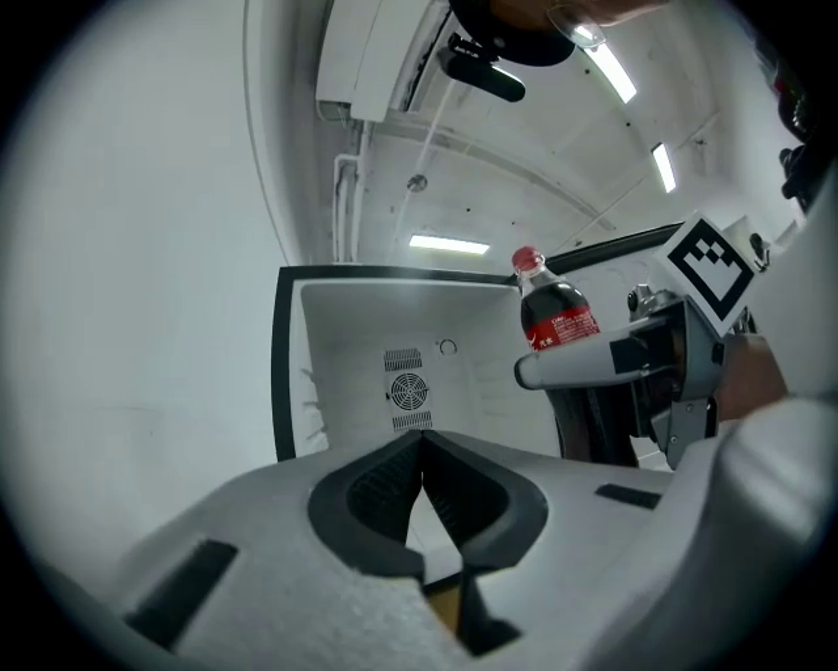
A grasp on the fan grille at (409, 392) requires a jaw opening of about 7.9 cm.
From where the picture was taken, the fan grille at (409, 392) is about 43.1 cm away.
